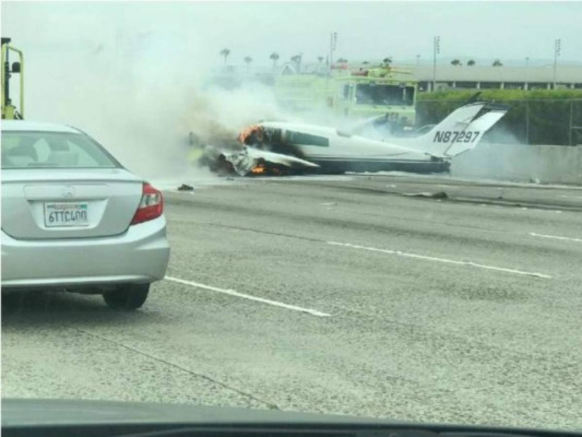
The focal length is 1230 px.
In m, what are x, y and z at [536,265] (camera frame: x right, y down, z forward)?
(2.60, 0.50, 13.05)

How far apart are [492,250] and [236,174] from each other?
16.4m

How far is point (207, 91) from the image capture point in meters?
33.1

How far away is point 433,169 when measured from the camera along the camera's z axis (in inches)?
1246

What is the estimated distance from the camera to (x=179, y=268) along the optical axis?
12188 mm

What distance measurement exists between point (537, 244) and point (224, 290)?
575 centimetres

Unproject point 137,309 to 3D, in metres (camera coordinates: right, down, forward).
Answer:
(-1.19, 0.71, 9.55)

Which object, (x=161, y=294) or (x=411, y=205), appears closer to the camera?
(x=161, y=294)

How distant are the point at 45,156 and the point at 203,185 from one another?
17909 mm

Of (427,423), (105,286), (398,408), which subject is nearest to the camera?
(427,423)

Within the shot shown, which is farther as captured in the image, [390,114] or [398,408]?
[390,114]

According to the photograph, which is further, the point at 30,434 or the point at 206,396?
the point at 206,396

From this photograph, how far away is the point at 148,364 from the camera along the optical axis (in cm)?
743

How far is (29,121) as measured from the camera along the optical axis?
9.55m

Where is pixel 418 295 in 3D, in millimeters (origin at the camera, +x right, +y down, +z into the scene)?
(1097, 664, 10625)

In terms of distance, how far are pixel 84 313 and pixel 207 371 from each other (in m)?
2.38

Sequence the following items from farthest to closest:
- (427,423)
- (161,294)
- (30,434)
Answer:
(161,294) → (427,423) → (30,434)

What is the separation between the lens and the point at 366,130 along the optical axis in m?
34.0

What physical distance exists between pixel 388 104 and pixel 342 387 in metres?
29.5

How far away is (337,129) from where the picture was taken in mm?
32344

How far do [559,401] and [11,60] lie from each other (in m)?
19.2

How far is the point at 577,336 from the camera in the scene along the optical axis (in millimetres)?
8688

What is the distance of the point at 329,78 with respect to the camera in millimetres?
35094
